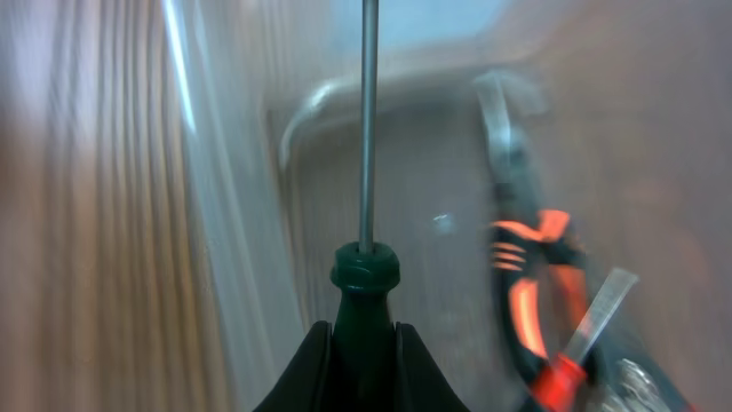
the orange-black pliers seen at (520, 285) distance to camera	0.183 m
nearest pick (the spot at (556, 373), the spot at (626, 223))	the spot at (556, 373)
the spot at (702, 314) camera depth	0.211 m
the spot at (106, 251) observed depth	0.163 m
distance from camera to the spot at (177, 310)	0.165 m
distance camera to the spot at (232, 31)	0.185 m
